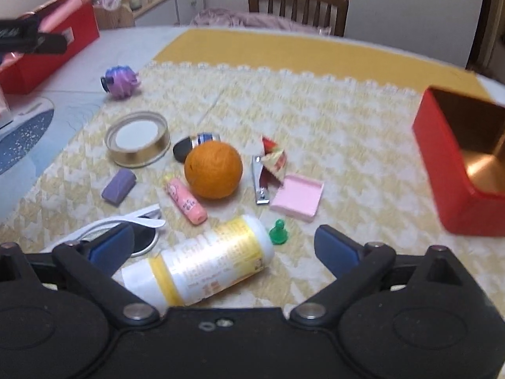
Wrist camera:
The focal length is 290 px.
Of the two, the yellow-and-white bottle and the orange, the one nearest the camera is the yellow-and-white bottle.
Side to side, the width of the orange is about 5.3 cm.
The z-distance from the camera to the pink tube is 26.1 cm.
